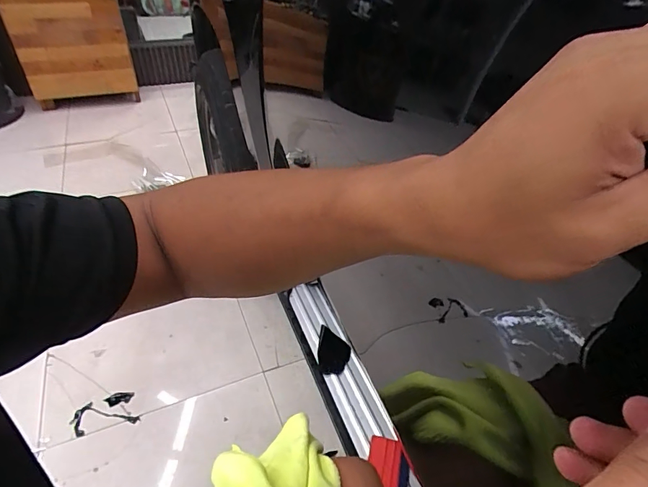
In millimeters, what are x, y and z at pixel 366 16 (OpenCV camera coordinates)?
(127, -670, 1185)

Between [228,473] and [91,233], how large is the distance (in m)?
0.394

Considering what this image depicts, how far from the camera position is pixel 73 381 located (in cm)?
120.1

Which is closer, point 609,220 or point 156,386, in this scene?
point 609,220

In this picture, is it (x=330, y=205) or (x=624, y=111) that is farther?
(x=330, y=205)

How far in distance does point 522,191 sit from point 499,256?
30 millimetres

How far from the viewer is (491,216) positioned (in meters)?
0.142

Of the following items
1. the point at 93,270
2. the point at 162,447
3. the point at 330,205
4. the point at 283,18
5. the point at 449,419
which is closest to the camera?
the point at 330,205

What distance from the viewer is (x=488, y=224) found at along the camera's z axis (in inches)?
5.68

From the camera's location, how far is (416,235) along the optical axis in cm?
17.2

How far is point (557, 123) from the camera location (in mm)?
118

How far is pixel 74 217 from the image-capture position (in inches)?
10.98

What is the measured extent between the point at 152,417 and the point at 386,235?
1173 millimetres

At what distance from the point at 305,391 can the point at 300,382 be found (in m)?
0.031

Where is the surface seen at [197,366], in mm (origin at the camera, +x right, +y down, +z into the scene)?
(-410, 398, 1300)

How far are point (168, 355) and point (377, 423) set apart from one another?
2.635ft

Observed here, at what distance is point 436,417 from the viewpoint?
63.9 cm

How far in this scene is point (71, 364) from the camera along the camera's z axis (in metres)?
1.244

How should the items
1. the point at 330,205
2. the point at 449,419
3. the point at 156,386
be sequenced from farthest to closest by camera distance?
the point at 156,386, the point at 449,419, the point at 330,205

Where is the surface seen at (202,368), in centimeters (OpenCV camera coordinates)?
(-39.3, 40.5, 129.8)

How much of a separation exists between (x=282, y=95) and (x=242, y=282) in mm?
1703

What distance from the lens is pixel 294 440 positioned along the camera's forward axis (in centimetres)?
60.8
